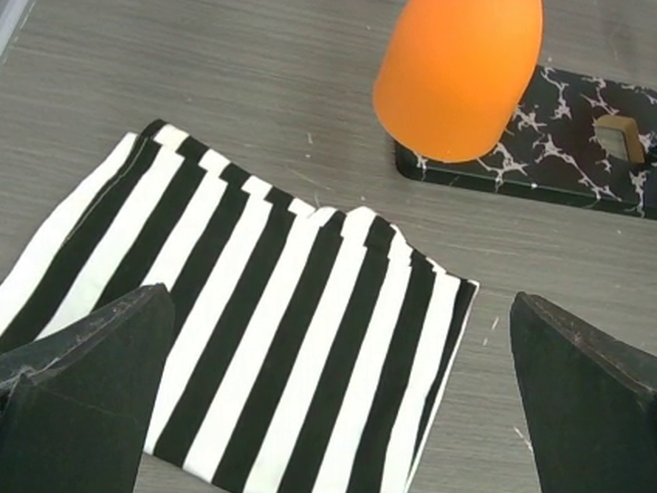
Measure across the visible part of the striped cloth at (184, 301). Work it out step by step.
Real size ~ 28.8 cm
Endpoints: (32, 237), (436, 408)
Size in pixels = sqrt((436 - 32)**2 + (408 - 237)**2) = 439 px
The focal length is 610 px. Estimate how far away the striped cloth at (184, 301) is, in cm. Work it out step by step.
Depth = focal length * real size / size in pixels = 610 * 28.8 / 439 = 40.0 cm
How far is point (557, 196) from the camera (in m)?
0.503
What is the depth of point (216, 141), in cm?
46.9
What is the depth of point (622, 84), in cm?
57.4
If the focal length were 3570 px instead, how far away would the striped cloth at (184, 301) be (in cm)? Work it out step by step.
Depth = focal length * real size / size in pixels = 3570 * 28.8 / 439 = 234.2 cm
